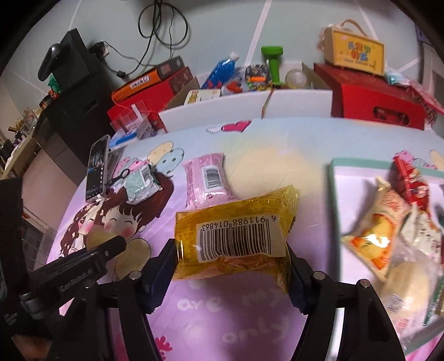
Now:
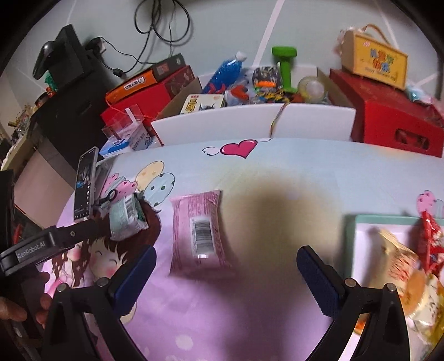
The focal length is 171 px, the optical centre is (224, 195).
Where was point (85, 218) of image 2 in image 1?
[98, 196]
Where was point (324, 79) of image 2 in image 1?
[309, 72]
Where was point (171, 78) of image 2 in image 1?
[173, 77]
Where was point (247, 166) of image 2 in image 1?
[244, 137]
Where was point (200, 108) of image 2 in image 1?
[200, 100]
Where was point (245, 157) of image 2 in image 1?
[241, 131]
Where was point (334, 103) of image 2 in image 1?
[315, 88]
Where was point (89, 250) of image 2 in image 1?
[103, 221]
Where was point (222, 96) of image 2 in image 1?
[219, 90]
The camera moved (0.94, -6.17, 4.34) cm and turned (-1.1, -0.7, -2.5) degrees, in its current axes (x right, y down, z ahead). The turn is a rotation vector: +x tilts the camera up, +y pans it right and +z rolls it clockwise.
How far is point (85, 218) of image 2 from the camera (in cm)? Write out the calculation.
In image 1: (98, 196)
Lens distortion: too large to triangulate
Depth by eye ~ 24.7 cm
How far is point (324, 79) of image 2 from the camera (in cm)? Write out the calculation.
In image 1: (309, 72)
Lens distortion: too large to triangulate
Depth by eye ~ 32.1 cm
